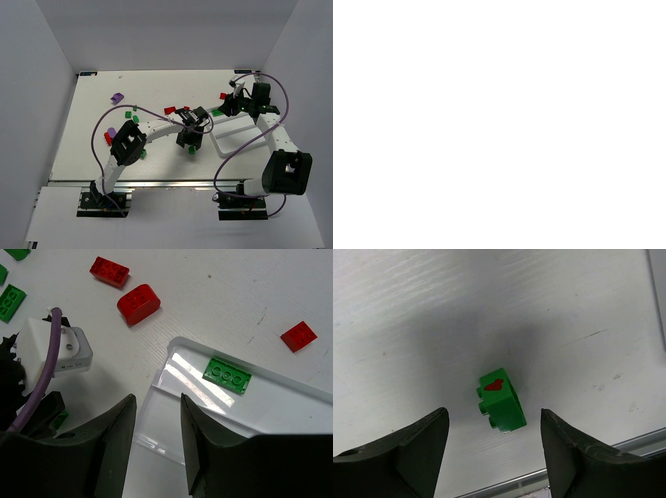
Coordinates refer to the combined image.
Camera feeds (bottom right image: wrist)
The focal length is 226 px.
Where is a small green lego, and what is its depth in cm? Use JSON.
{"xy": [501, 400], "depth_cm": 13.9}
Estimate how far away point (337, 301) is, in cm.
11.5
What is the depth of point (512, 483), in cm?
27.5
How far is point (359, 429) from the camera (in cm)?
17.3
